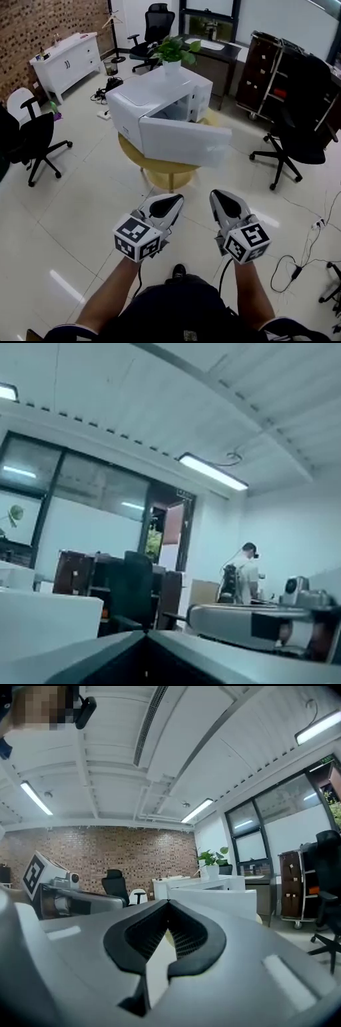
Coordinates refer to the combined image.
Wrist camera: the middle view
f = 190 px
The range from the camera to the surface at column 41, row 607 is 264 mm.
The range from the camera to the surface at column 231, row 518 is 3686 mm.
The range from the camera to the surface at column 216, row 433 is 2575 mm.
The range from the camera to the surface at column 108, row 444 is 2774 mm.
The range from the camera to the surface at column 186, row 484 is 3559 mm.
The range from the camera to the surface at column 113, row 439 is 2823 mm.
